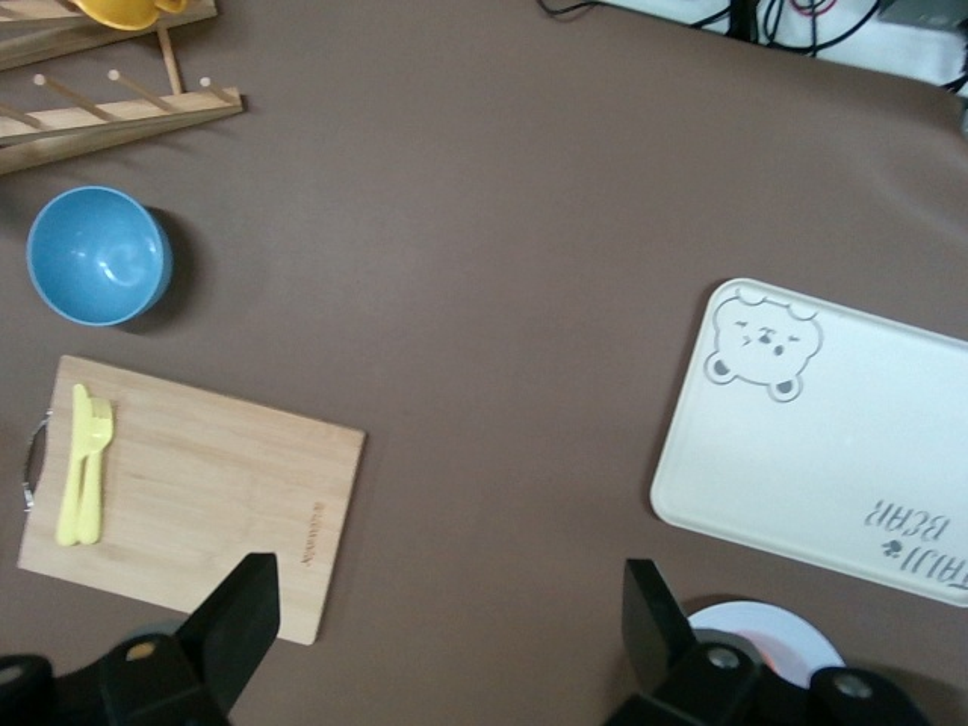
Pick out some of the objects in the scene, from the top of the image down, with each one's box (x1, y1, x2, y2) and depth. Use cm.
1. wooden rack: [0, 0, 244, 175], 57.4 cm
2. blue bowl: [27, 186, 172, 327], 60.1 cm
3. white rectangular tray: [650, 280, 968, 607], 61.4 cm
4. wooden cutting board: [18, 357, 365, 644], 61.8 cm
5. yellow knife: [56, 384, 91, 546], 61.4 cm
6. yellow fork: [77, 396, 113, 544], 61.3 cm
7. white round plate: [688, 600, 844, 688], 60.9 cm

